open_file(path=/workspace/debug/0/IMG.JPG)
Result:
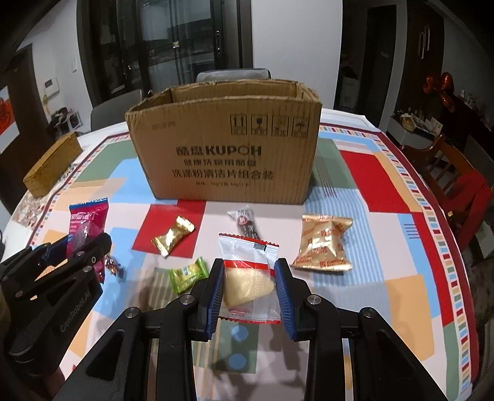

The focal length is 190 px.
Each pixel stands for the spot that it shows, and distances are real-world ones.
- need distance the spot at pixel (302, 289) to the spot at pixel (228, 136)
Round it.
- 17 cm.
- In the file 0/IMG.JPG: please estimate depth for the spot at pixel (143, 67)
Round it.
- 104 cm.
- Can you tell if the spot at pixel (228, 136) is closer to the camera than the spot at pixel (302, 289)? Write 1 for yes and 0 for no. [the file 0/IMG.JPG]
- 0
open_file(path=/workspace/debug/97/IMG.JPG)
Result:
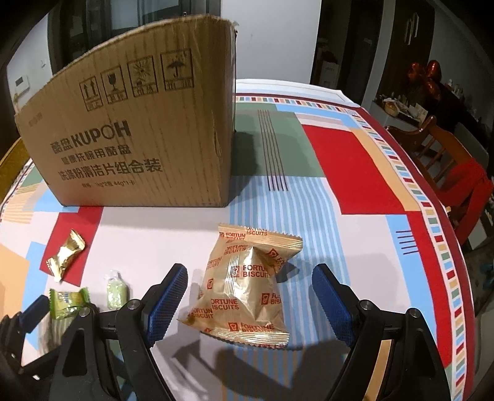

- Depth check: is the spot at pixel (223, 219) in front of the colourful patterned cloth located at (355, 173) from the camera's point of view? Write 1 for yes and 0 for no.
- 1
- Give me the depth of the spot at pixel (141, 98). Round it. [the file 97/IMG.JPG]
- 8 cm.
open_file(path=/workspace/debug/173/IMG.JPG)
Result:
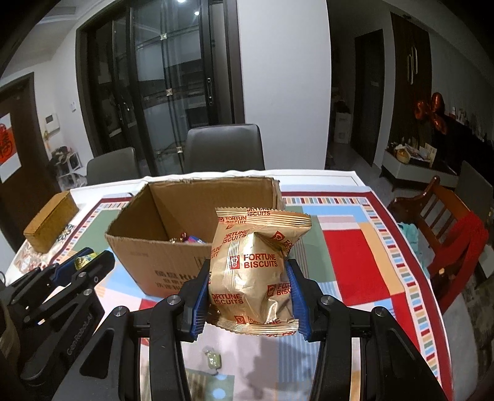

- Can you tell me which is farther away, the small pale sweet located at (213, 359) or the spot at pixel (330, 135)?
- The spot at pixel (330, 135).
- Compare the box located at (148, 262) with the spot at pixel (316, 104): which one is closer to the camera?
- The box located at (148, 262).
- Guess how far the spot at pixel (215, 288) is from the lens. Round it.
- 9 cm.
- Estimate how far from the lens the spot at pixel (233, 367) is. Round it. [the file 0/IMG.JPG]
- 14 cm.
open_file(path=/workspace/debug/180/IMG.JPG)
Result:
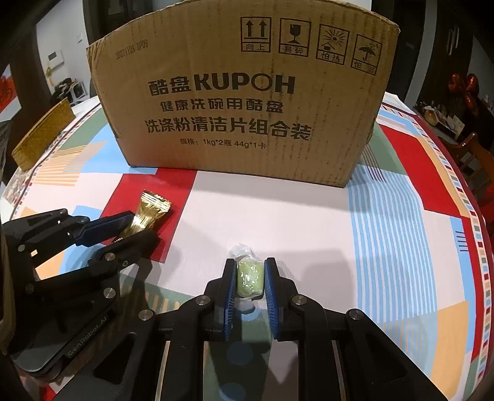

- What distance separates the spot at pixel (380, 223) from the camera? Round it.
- 15 cm.
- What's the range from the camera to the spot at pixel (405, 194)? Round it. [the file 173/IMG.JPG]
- 174 cm.
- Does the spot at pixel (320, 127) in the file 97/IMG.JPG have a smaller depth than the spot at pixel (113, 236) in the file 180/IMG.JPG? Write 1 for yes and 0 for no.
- 0
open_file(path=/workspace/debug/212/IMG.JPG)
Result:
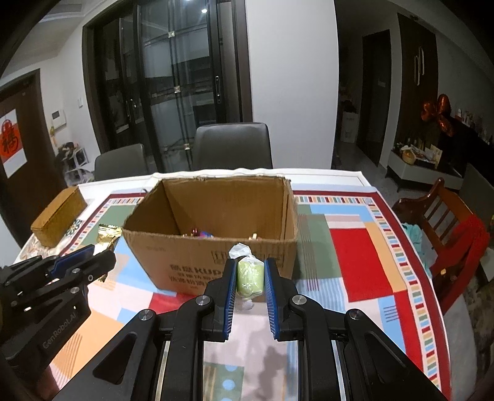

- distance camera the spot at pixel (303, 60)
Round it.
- 90 cm.
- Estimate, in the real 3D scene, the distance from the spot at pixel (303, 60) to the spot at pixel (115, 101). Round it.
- 188 cm.
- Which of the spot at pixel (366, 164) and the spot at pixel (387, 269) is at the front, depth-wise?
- The spot at pixel (387, 269).
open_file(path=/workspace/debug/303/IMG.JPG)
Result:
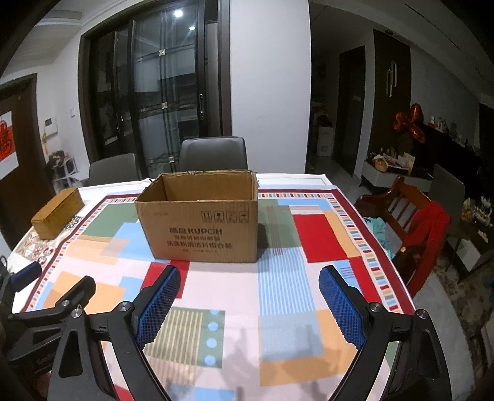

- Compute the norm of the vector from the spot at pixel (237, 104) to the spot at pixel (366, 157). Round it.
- 188 cm.
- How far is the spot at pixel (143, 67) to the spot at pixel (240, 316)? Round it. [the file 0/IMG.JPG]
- 179 cm.
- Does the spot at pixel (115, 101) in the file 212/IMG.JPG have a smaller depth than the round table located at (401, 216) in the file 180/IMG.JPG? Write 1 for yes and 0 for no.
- 0
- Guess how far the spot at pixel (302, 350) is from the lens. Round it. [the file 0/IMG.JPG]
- 15 cm.
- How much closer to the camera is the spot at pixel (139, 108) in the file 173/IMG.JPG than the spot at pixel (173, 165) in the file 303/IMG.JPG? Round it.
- 40 cm.
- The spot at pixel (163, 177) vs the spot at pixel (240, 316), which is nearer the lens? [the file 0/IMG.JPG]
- The spot at pixel (240, 316).
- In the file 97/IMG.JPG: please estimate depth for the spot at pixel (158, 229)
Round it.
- 16 cm.
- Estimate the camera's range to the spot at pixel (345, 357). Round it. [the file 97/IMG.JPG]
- 10 cm.
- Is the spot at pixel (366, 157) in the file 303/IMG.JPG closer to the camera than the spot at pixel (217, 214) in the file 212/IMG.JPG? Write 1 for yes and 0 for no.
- 0
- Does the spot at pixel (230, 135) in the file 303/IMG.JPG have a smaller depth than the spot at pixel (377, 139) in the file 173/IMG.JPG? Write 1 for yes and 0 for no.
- 1
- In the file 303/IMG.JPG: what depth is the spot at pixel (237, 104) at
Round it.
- 124 cm.
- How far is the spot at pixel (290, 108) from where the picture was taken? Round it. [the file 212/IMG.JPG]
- 113 cm.
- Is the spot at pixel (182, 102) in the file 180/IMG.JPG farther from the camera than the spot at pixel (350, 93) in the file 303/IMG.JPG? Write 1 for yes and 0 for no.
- 0
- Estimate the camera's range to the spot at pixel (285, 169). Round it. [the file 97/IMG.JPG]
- 21 cm.
